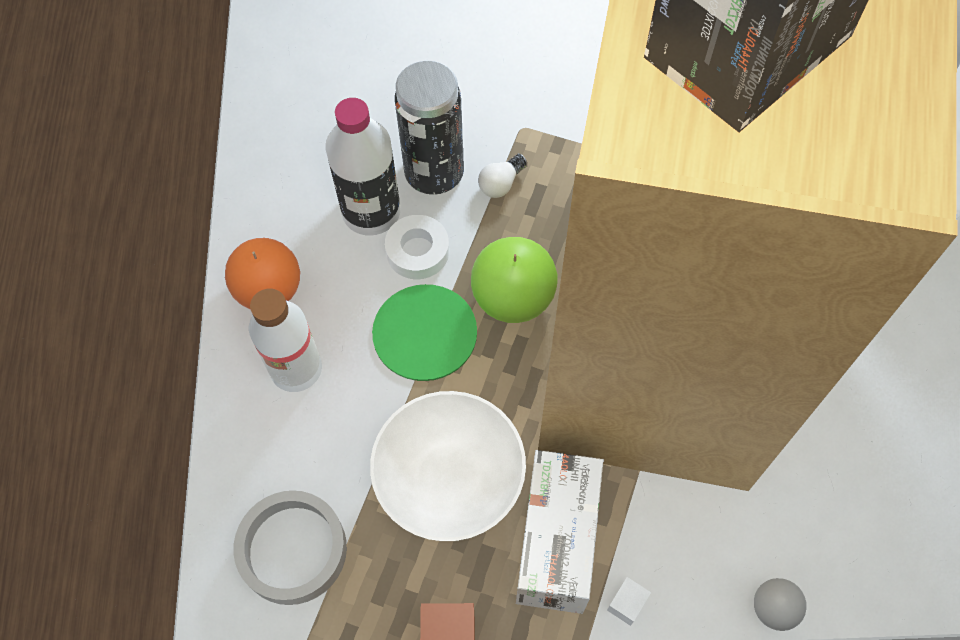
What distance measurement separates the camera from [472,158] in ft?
3.562

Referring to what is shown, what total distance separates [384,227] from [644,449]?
1.151 feet

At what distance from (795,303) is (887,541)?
1.326 ft

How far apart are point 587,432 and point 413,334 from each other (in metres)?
0.212

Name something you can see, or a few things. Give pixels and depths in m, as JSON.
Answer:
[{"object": "block", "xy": [629, 601], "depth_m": 0.866}, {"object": "bulb", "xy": [500, 176], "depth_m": 1.035}]

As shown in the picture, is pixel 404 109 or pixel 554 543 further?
pixel 404 109

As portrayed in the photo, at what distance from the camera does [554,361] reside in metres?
0.754

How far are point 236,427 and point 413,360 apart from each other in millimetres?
176

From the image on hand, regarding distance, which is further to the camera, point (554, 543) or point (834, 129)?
point (554, 543)

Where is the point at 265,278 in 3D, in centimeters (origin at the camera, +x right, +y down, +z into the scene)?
(-20.0, -3.9, 95.8)

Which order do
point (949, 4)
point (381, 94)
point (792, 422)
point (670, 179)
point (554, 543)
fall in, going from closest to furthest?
point (670, 179), point (949, 4), point (792, 422), point (554, 543), point (381, 94)

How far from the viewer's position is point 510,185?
104.6 cm

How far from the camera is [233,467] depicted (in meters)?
0.943

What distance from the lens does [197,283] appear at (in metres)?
1.939

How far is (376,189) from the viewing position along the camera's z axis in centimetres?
97.5

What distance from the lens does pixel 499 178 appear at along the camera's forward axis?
1.035 m

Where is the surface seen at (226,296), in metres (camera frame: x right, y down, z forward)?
(-0.251, -0.023, 1.018)

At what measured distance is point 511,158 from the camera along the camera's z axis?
3.472ft
